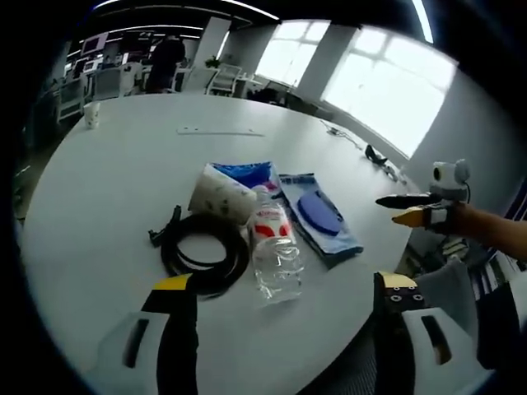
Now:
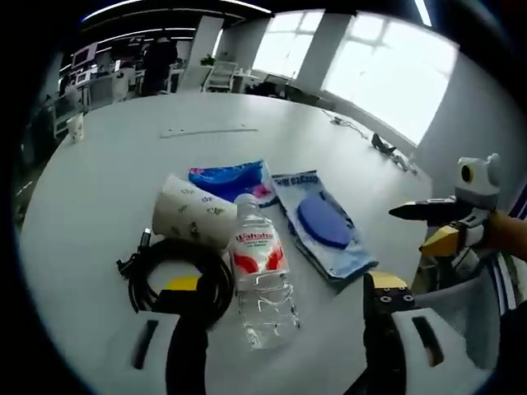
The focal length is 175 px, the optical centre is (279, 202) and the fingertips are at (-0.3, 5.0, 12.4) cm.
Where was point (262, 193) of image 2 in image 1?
[269, 188]
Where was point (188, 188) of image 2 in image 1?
[222, 174]
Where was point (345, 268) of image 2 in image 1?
[336, 248]
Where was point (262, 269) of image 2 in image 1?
[277, 236]
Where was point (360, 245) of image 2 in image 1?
[348, 234]
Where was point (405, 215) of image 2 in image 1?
[387, 204]
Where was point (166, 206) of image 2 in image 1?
[207, 184]
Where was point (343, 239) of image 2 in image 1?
[335, 228]
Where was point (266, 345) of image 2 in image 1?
[276, 299]
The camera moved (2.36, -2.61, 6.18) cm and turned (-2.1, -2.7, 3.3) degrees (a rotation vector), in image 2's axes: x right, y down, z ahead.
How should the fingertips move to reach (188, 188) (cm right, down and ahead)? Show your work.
In image 1: (222, 174)
Lens distortion: too large to triangulate
Depth ≈ 15.7 cm
Right of the camera ≈ -9.1 cm
Down from the camera ≈ -1.5 cm
Offset = (right, down, depth) − fingertips = (-9.1, -1.5, 15.7) − (-0.3, 5.0, 12.4) = (-8.8, -6.5, 3.3) cm
If I closed now, would that point be between the fingertips? no
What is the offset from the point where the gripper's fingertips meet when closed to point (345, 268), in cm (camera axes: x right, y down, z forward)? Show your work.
In image 1: (336, 248)
Lens distortion: too large to triangulate
Depth ≈ 20.6 cm
Right of the camera ≈ 8.6 cm
Down from the camera ≈ 8.6 cm
Offset = (right, down, depth) − fingertips = (8.6, 8.6, 20.6) − (-0.3, 5.0, 12.4) = (8.9, 3.6, 8.2) cm
If I closed now, would that point be between the fingertips? no
